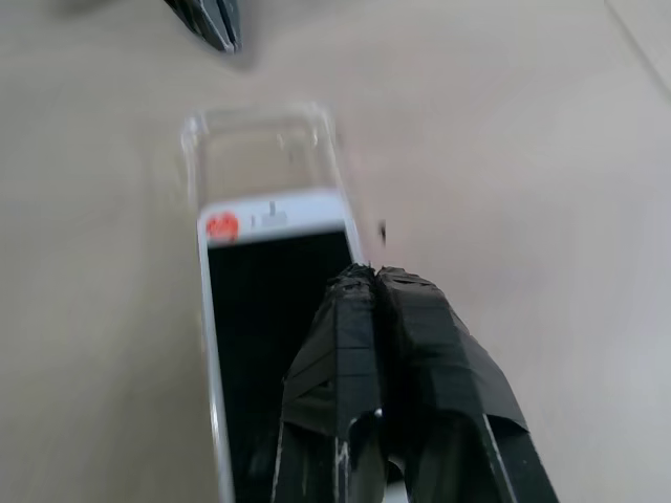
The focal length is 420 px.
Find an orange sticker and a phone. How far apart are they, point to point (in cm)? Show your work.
Orange sticker: pixel (222, 225), depth ~ 14.8 cm
Phone: pixel (271, 250), depth ~ 14.6 cm
Offset across the image ~ 2.0 cm
Depth offset = 14.8 - 14.6 = 0.2 cm
Total distance = sqrt(offset across the image**2 + depth offset**2) = sqrt(2.0**2 + 0.2**2) = 2.0 cm
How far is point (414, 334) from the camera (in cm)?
6.3
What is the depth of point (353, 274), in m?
0.09
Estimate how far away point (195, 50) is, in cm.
18.4
